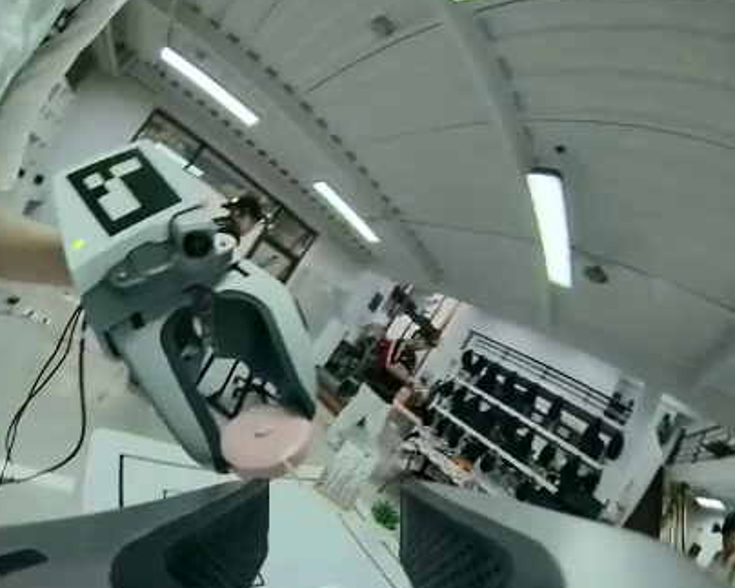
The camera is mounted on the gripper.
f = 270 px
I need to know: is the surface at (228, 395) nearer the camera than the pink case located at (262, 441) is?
No.

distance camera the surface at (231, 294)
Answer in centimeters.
16.0 cm, roughly.

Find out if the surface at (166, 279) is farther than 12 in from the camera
No.

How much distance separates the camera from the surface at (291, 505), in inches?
Around 16.5 in.

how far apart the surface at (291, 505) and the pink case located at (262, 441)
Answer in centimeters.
45.8 cm

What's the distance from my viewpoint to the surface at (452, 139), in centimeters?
I'd say 212.8 cm.

